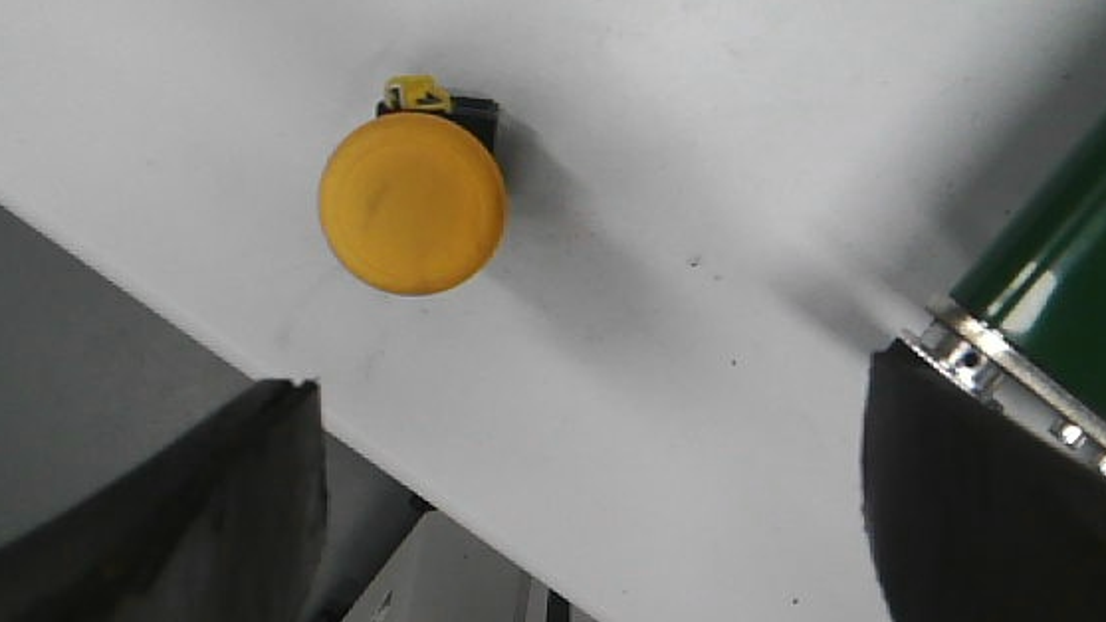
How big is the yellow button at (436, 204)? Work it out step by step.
Actual size: about 3.8 cm
Edges: (320, 204), (506, 204)
Apparent size = 506 - 320 = 186 px
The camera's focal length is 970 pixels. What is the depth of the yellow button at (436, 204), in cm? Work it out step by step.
Distance from the camera = focal length * actual size / apparent size = 970 * 3.8 / 186 = 19.8 cm
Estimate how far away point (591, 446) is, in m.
0.292
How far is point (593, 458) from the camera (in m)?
0.293
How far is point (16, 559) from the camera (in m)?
0.072
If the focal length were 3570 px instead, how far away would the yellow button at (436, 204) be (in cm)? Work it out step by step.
Distance from the camera = focal length * actual size / apparent size = 3570 * 3.8 / 186 = 72.9 cm
